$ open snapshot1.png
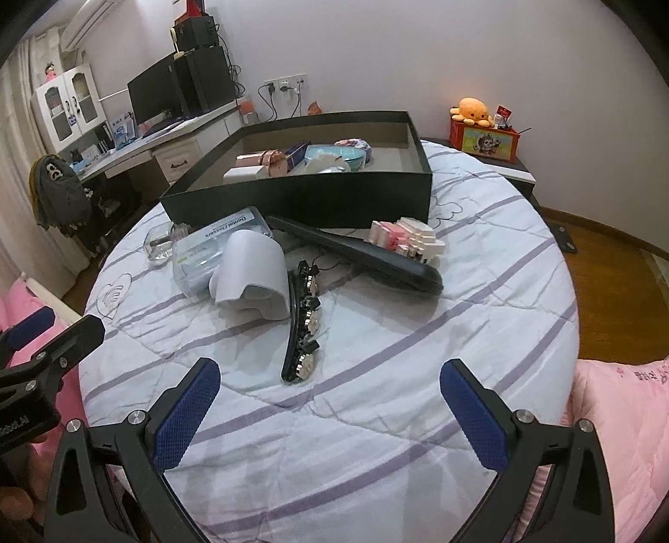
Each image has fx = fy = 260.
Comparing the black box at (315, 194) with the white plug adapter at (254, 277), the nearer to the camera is the white plug adapter.
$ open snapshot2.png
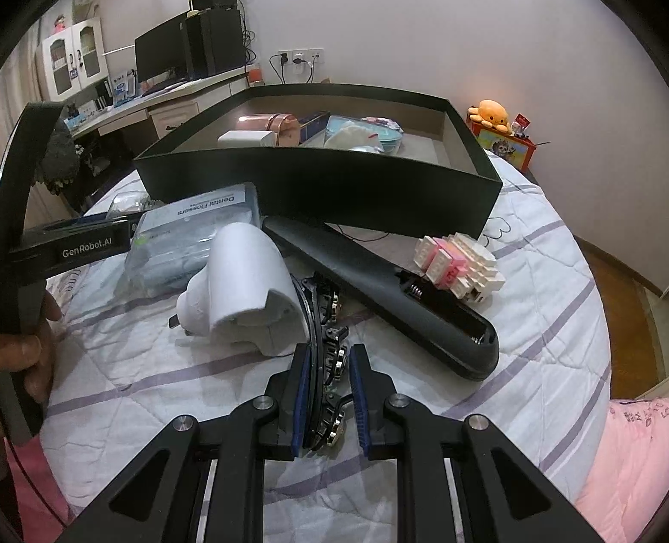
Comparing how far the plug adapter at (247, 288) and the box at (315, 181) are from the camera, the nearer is the plug adapter.
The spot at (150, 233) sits 0.13 m from the camera.
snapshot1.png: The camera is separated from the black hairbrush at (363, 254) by 0.17 m.
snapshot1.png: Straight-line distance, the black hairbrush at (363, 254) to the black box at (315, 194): 0.08 m.
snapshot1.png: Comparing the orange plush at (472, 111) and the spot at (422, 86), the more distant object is the spot at (422, 86).
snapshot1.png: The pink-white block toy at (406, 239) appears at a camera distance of 0.18 m.
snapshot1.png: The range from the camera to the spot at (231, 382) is 0.15 m.
